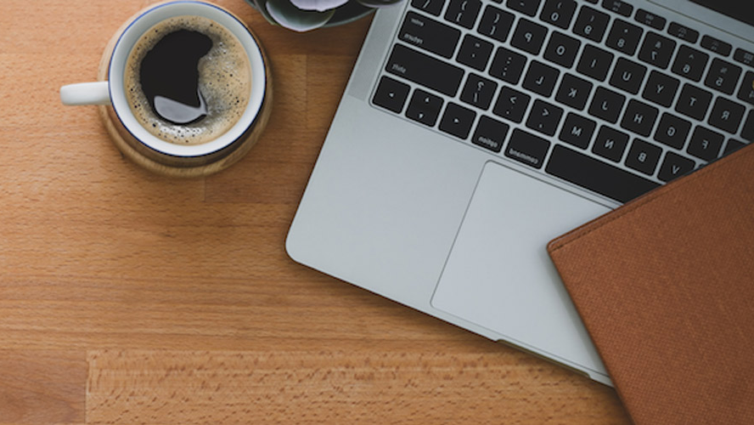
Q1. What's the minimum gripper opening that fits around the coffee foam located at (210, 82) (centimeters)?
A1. 6.9 cm

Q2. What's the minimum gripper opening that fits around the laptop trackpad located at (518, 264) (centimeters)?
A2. 10.6 cm

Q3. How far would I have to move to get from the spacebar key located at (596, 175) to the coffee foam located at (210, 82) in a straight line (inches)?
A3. 8.5 in

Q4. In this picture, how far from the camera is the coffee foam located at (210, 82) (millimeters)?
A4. 569 mm

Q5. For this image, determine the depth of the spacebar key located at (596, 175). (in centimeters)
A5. 57.3 cm

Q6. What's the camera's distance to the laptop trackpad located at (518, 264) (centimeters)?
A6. 57.8 cm

